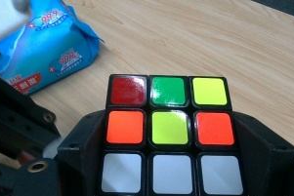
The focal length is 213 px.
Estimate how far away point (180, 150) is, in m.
0.077
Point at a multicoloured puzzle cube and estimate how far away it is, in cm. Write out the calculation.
Position in the image: (171, 141)
Edges: (104, 140), (237, 142)
Apparent size = √((237 - 104)² + (142 - 140)²) = 133 px
Actual size ≈ 4.9 cm
Distance from the camera = focal length × actual size / apparent size = 213 × 4.9 / 133 = 7.8 cm
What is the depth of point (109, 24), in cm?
33.1
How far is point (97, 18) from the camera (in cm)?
34.1
